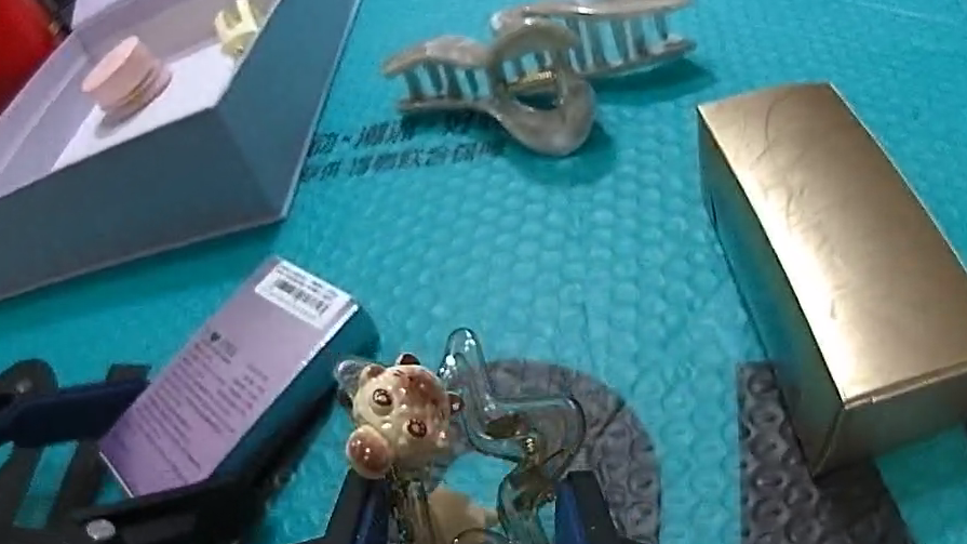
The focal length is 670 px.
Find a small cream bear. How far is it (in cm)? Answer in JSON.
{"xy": [404, 406], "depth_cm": 11.1}
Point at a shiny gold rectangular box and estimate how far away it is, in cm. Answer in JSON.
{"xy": [884, 342], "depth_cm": 11.6}
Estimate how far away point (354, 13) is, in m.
0.36
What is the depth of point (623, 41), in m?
0.24
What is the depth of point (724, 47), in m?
0.25
